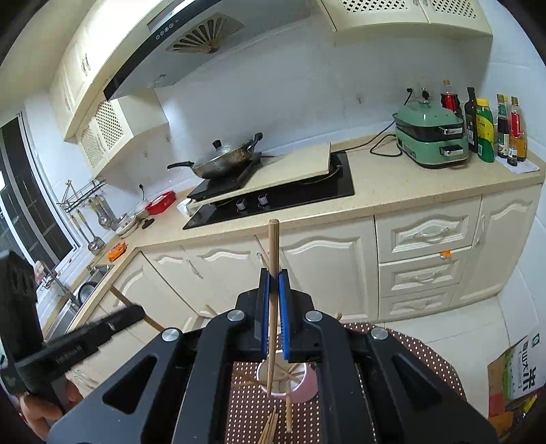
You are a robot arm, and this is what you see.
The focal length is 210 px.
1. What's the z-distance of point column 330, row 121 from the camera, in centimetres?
94.5 cm
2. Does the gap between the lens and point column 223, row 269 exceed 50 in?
no
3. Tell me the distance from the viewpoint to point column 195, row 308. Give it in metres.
1.335 m
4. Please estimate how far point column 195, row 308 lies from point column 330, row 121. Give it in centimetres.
145.0 cm
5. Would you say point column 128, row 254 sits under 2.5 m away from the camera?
yes
